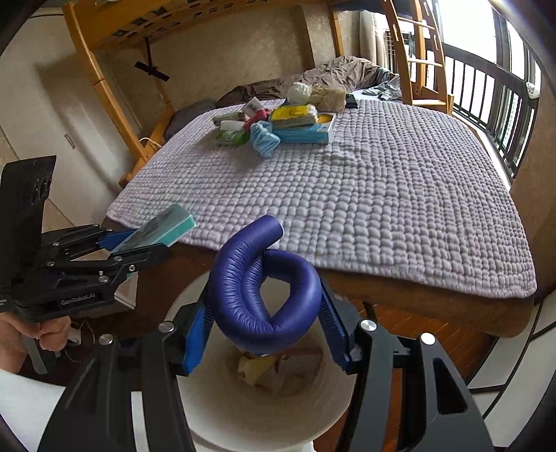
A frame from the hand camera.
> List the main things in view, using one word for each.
Table, mat, bowl, ring, grippers, hand, ladder, railing
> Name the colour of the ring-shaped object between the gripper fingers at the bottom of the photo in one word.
Purple
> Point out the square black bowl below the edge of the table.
The bowl below the table edge is round and white, not square and black.
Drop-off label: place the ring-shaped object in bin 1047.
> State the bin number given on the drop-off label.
The drop-off label gives bin 1047.
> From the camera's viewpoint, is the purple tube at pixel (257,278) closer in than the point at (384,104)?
yes
